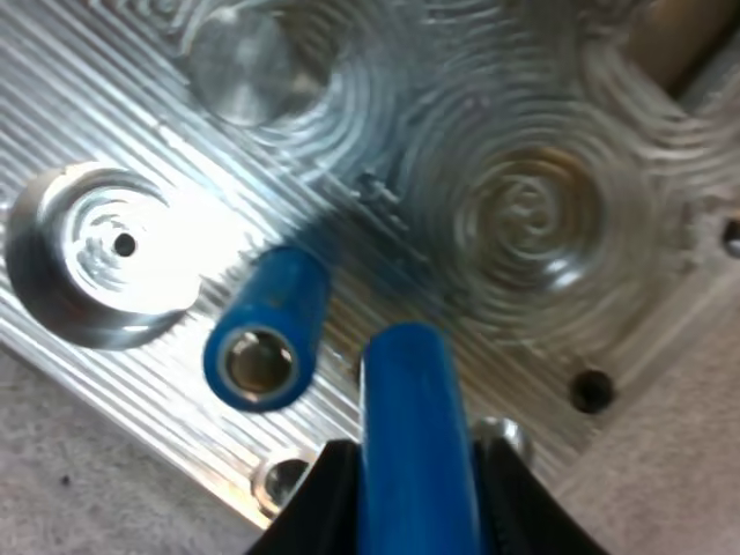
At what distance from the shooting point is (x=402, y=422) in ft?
0.349

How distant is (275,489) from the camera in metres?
0.163

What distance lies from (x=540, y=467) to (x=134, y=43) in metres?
0.126

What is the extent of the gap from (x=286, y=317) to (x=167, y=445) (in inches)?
2.63

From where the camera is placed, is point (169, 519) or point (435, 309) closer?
point (435, 309)

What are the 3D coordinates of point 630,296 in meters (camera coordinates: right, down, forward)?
(0.055, 0.002, 0.154)

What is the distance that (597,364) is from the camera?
158mm

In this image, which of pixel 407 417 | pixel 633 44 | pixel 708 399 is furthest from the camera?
pixel 708 399

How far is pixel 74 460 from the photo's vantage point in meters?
0.219

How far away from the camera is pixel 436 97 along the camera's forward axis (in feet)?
0.461

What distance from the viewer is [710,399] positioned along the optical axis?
0.726ft

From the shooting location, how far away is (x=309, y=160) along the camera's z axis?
0.472 feet

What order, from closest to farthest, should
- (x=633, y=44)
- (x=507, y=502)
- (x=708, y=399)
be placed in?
1. (x=507, y=502)
2. (x=633, y=44)
3. (x=708, y=399)

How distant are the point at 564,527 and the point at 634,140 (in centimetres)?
9.3

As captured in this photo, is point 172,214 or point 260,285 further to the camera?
point 172,214

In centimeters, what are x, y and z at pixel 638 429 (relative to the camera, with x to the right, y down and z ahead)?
(8.2, 4.4, 22.3)

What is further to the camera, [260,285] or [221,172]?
[221,172]

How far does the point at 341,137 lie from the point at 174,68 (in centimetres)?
3.5

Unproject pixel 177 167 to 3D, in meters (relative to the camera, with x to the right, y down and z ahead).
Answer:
(-0.041, -0.025, 0.144)

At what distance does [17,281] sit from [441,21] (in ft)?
0.336

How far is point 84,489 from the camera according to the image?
22.2cm

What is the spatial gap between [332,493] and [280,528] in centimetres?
1.1

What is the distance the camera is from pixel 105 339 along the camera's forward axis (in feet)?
0.507
